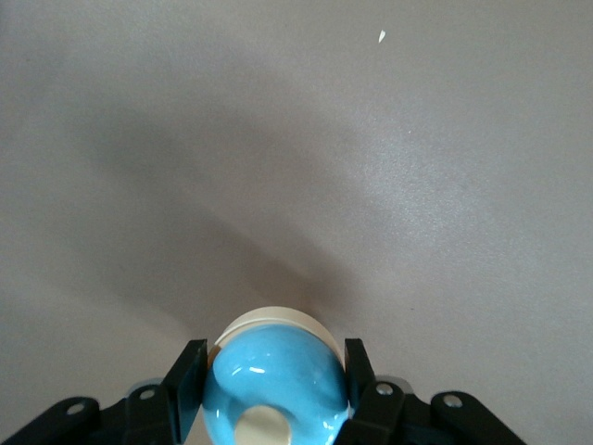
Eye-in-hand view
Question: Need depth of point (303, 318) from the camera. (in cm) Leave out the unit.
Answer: 15.3

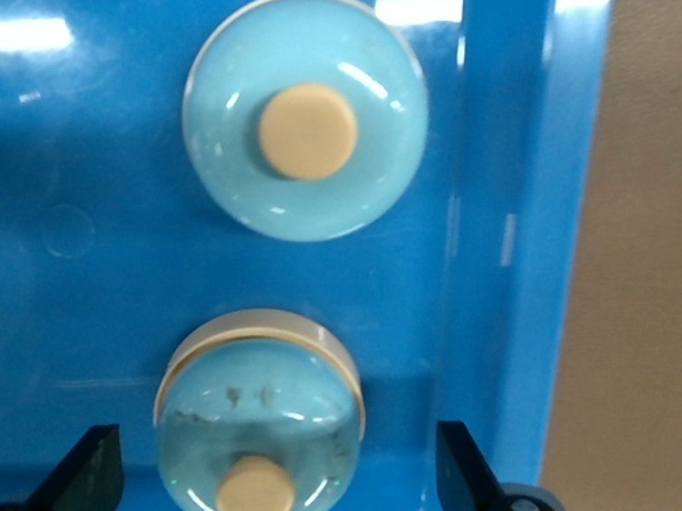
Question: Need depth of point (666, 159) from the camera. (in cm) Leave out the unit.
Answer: 16.2

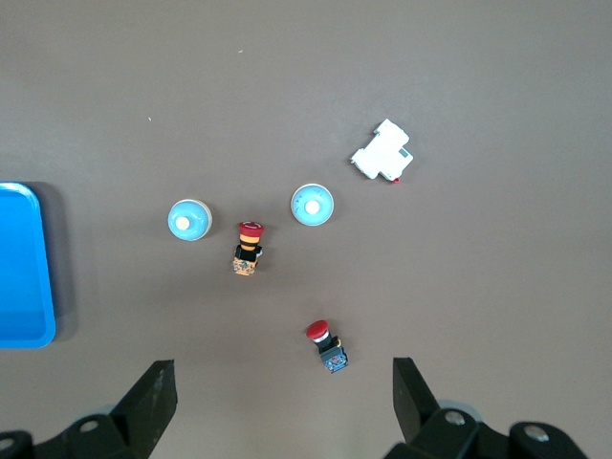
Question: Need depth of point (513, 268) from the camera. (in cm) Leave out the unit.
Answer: 57.9

